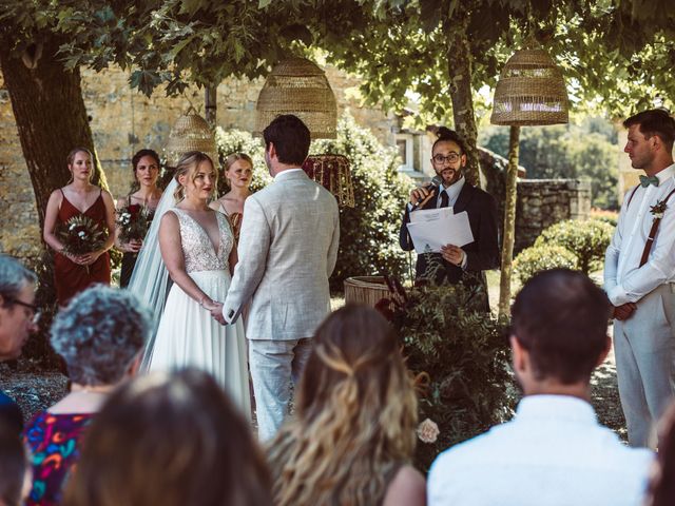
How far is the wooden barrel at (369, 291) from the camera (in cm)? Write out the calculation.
Edges: (343, 291), (390, 291)
True span ≈ 32.4 cm
Span in the image = 390 − 343 = 47 px
Focal length ≈ 960 px
Distance from the camera = focal length × true span ÷ span in the image = 960 × 32.4 ÷ 47 = 661.8 cm
